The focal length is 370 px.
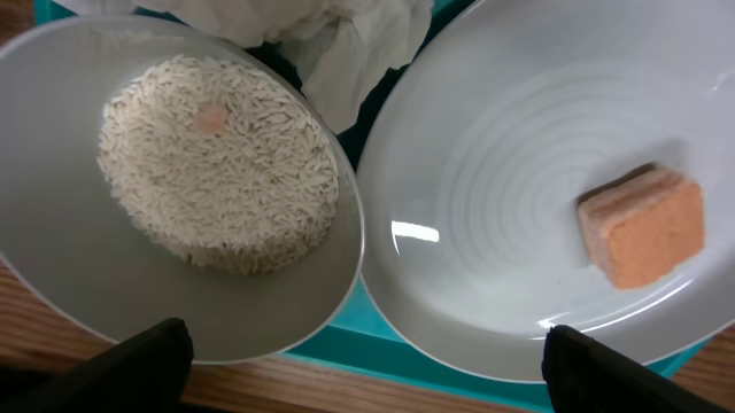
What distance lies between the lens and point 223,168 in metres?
0.144

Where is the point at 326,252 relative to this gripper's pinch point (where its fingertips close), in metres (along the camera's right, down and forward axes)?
(-0.016, -0.015, 0.056)

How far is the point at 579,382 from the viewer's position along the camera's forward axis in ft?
0.266

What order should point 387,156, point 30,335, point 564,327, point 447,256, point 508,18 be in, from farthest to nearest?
point 30,335 → point 447,256 → point 387,156 → point 508,18 → point 564,327

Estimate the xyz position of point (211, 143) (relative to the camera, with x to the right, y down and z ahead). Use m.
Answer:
(-0.059, -0.024, 0.140)

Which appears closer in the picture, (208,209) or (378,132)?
(378,132)

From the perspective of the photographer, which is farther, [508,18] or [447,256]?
[447,256]

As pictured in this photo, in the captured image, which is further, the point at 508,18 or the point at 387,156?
the point at 387,156

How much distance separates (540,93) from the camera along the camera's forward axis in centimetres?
13.6

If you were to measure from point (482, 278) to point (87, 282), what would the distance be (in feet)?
0.539

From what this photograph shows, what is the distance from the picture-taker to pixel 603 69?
0.431 feet

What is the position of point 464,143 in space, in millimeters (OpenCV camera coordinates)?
(37, -25, 145)

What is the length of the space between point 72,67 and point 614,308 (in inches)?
9.55

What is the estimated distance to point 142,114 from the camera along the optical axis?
13.6 centimetres

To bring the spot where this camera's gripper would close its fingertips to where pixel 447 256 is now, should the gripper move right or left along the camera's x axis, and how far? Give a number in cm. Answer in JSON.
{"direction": "right", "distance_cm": 3.7}

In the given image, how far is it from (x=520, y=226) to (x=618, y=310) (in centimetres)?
7.5

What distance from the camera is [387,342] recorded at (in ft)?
0.658

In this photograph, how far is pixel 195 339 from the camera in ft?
0.480

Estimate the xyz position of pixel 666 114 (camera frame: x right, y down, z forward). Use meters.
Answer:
(0.112, -0.035, 0.138)

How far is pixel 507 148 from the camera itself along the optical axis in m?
0.146

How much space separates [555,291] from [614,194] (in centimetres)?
5.8

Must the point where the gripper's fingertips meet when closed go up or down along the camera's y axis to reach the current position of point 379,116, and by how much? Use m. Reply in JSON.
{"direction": "up", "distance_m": 0.064}

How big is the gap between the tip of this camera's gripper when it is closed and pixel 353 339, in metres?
0.109

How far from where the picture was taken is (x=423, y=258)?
170 mm

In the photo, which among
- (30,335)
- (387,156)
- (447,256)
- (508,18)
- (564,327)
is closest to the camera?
(564,327)

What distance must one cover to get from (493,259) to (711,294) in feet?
0.332

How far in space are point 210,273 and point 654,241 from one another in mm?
182
